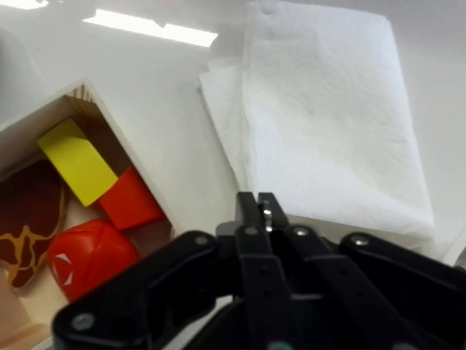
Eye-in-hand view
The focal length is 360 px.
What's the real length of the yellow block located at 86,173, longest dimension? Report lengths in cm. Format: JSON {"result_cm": 5.9}
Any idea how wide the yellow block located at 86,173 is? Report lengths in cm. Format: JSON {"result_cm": 2.9}
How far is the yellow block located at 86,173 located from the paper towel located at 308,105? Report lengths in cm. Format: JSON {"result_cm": 17.5}
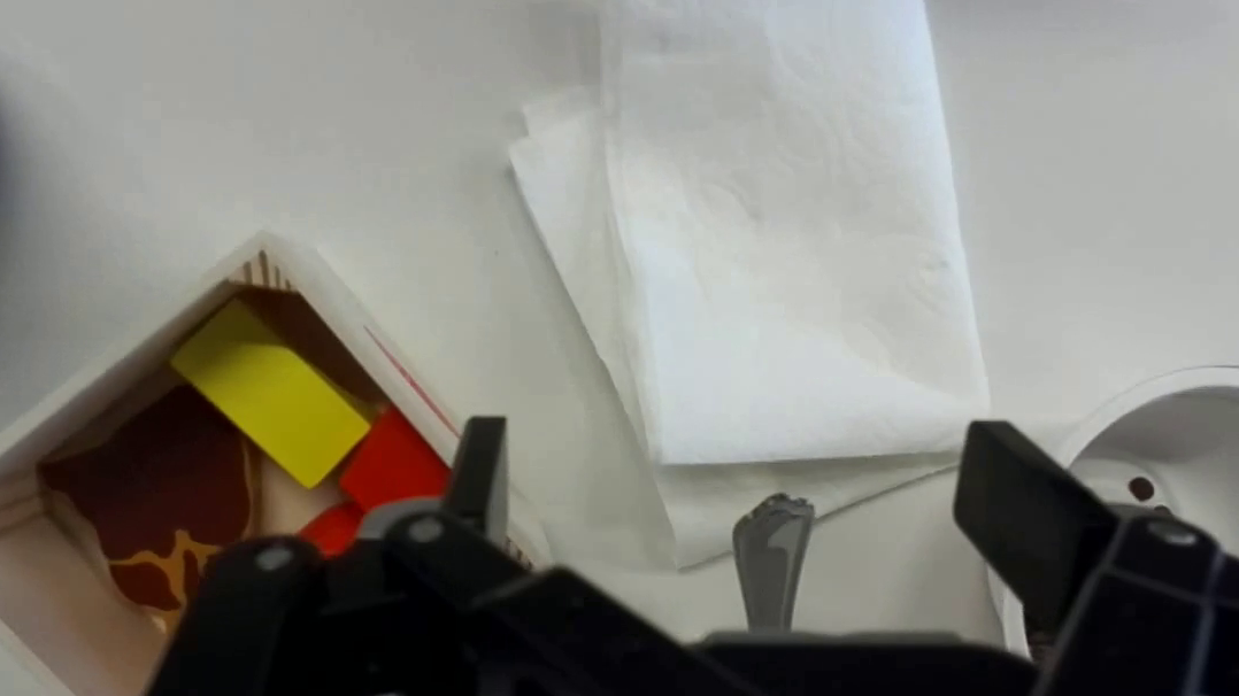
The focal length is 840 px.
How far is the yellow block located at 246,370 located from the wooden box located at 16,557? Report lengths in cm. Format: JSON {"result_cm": 9.0}
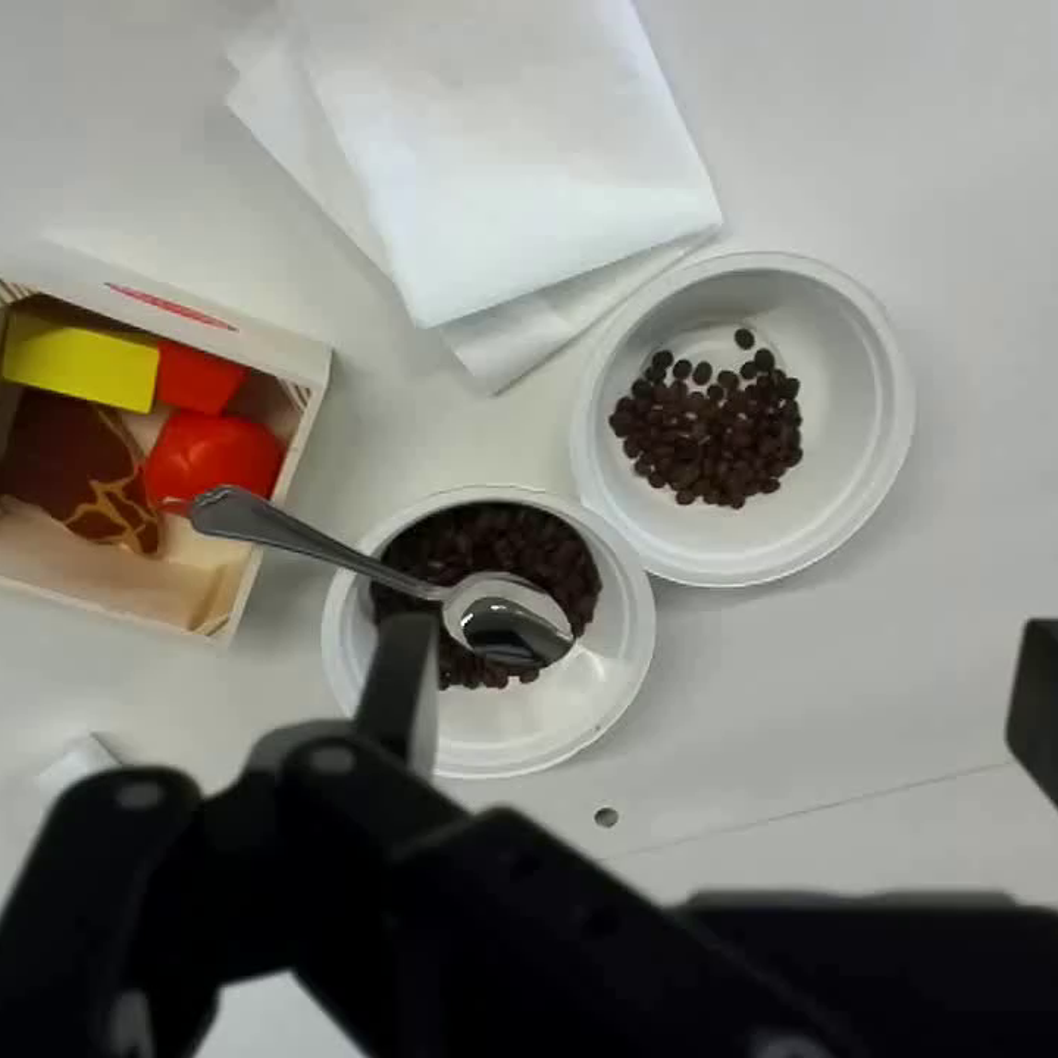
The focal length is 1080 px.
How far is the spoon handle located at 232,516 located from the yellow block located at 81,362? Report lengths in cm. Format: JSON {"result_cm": 9.7}
